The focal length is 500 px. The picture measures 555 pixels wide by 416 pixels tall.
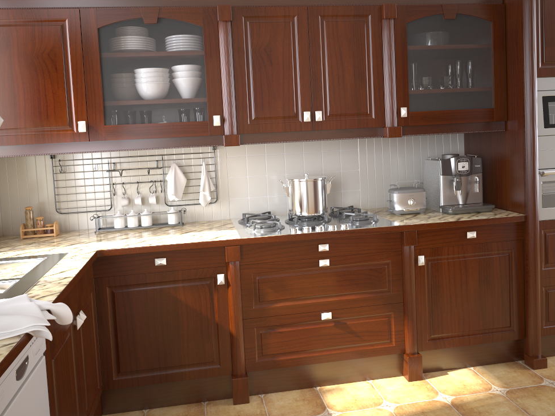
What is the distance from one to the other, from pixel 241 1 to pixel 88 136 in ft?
3.28

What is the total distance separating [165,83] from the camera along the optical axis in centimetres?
243

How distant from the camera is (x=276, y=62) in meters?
2.50

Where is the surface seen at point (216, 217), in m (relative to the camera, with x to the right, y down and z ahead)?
(-0.36, 0.06, 3.01)

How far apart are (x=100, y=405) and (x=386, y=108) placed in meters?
2.03

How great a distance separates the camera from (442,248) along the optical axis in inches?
104

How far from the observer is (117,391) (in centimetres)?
248

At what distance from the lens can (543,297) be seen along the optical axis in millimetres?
2798

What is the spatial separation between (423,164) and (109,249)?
196cm

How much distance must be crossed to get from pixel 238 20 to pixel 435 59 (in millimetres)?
1059

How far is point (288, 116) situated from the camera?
255 cm

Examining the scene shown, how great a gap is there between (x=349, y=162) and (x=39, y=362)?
2092mm

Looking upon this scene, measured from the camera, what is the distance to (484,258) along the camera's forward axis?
270cm

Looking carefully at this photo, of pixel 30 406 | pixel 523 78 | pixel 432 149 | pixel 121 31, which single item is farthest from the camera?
pixel 432 149

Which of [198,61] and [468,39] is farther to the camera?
[468,39]

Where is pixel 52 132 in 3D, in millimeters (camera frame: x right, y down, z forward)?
(-1069, -358, 2371)

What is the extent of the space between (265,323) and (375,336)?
58cm

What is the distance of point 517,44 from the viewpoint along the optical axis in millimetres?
2611

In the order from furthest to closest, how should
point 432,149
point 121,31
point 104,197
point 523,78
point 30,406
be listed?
1. point 432,149
2. point 104,197
3. point 523,78
4. point 121,31
5. point 30,406

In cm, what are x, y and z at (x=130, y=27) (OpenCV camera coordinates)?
(-71, -87, 236)

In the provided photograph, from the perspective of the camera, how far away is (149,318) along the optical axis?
2439 mm

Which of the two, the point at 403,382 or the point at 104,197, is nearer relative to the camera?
the point at 403,382

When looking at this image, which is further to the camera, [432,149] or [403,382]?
[432,149]
